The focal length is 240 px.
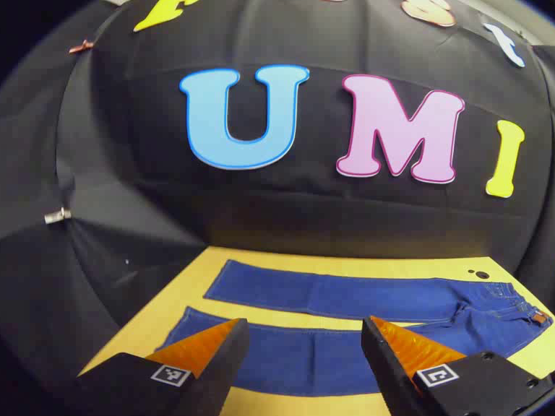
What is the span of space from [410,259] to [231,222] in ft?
2.151

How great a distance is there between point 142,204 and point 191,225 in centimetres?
20.2

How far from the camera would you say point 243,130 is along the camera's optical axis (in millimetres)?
580

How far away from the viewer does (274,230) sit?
0.734 m

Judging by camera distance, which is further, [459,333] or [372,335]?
[459,333]

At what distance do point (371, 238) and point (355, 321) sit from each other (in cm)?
33.9

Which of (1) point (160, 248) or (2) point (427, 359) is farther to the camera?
(1) point (160, 248)

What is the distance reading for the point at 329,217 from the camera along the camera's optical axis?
0.682 metres

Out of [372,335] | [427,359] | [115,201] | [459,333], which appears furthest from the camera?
[115,201]

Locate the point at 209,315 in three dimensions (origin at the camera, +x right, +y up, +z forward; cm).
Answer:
(-15.9, -27.1, 45.3)

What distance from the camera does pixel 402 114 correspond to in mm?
502

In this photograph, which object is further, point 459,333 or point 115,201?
point 115,201

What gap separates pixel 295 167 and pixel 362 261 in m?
0.426

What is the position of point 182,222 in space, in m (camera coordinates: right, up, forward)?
(-0.332, -0.052, 0.757)

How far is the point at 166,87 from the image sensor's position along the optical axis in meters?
0.537

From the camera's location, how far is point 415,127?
512 mm

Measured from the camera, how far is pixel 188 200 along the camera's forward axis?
2.327 ft

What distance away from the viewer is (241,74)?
50.9 centimetres

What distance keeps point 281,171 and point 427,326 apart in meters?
0.591

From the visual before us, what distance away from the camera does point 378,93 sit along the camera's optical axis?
0.488 meters

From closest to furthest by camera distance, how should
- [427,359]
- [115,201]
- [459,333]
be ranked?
1. [427,359]
2. [459,333]
3. [115,201]

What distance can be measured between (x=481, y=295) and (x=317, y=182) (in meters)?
0.617

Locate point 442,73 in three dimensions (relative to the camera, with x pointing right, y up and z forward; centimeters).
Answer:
(43.1, 43.5, 40.7)
